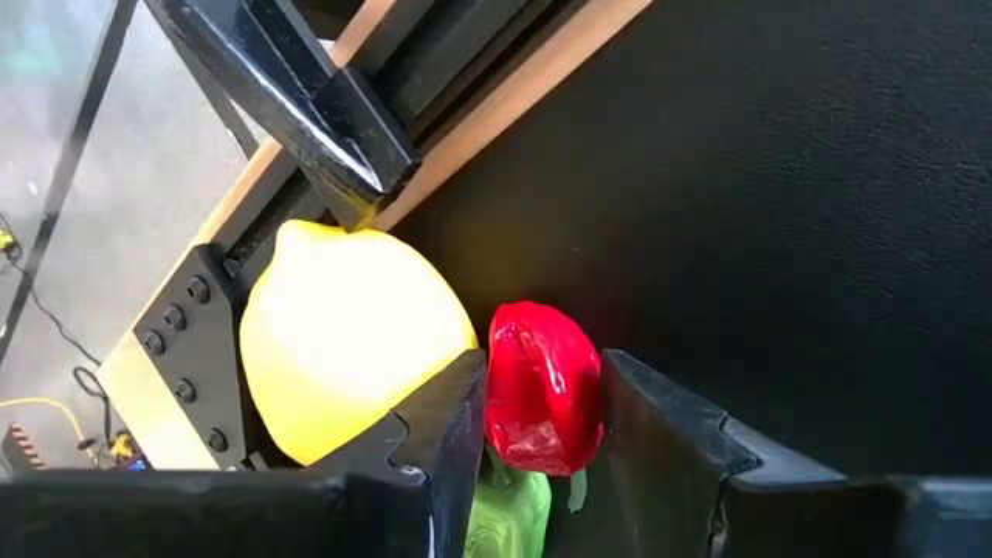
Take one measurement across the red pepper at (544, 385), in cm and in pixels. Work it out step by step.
Actual size ~ 3.7 cm
Endpoints: (544, 306), (544, 471)
Size in pixels = 471 - 306 = 165 px
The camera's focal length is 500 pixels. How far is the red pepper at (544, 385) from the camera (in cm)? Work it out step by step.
Depth = focal length * actual size / size in pixels = 500 * 3.7 / 165 = 11.2 cm
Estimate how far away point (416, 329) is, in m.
0.110
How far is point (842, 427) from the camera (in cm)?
9.7
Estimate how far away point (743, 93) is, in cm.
8.8
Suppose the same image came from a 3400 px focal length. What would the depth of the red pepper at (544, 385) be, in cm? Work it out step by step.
Depth = focal length * actual size / size in pixels = 3400 * 3.7 / 165 = 76.2 cm
